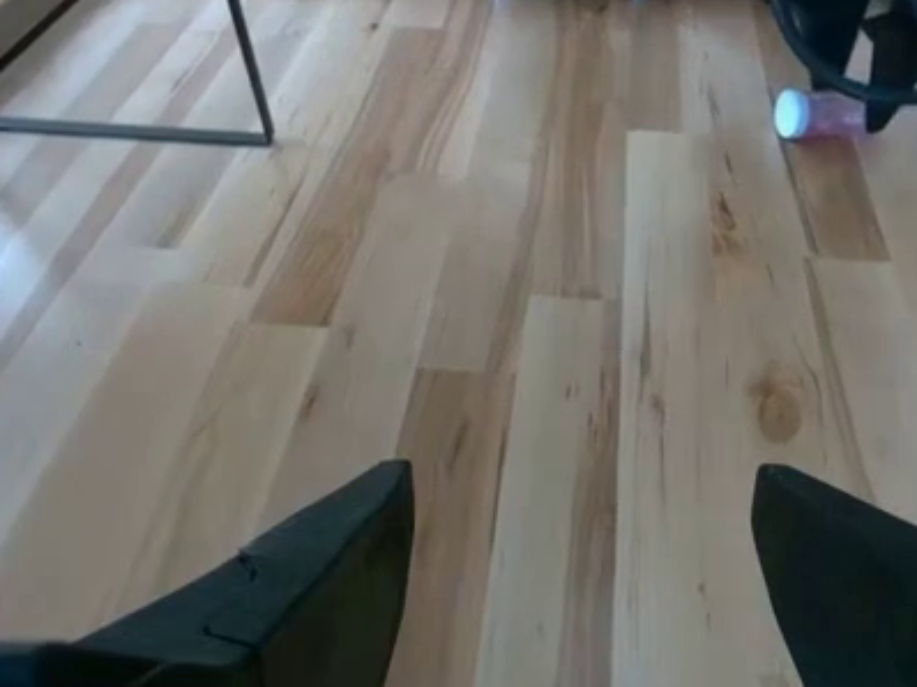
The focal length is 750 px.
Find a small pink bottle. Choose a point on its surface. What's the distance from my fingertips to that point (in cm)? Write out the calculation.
Where the fingertips would meet: at (599, 501), depth ≈ 11.0 cm
Small pink bottle: at (814, 114), depth ≈ 42.0 cm
Forward = object depth - fingertip depth = 42.0 - 11.0 = 31.0 cm
Right of the fingertips ≈ 15.1 cm
Down from the fingertips ≈ -16.4 cm
Distance = √(forward² + right² + down²) = √(31.0² + 15.1² + (-16.4)²) = 38.2 cm
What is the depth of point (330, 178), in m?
0.41
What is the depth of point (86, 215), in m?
0.39
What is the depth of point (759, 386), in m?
0.32
